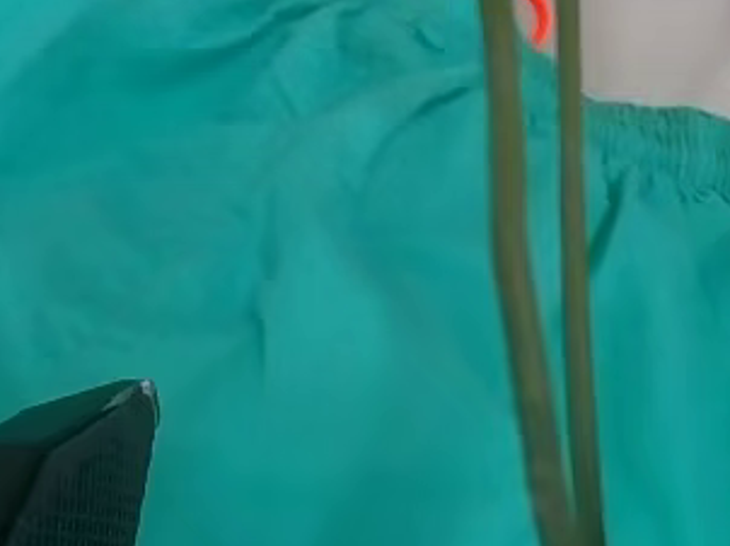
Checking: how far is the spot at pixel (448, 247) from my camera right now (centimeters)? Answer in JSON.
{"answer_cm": 20.4}
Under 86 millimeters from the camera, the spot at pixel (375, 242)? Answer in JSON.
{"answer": false}
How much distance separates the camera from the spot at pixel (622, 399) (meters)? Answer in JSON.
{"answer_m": 0.213}
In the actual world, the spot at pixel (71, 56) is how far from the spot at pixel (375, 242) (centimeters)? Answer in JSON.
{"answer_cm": 8.3}
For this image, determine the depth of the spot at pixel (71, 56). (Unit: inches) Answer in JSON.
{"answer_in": 8.6}
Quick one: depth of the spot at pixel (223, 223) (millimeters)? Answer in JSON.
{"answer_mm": 191}
